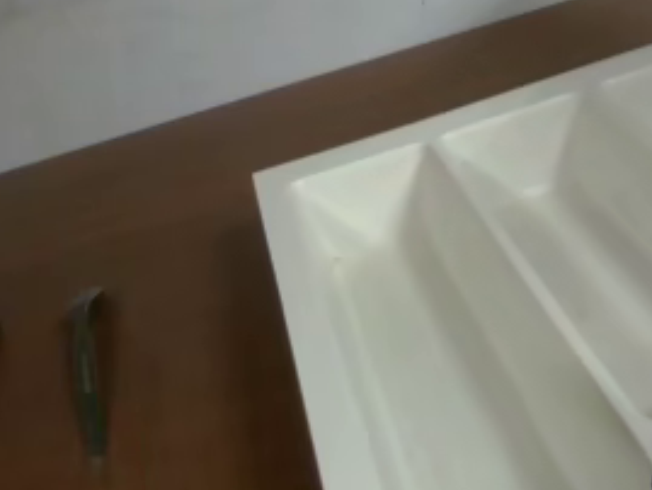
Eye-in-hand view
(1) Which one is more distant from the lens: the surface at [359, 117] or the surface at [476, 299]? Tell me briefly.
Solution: I'd go with the surface at [359, 117].
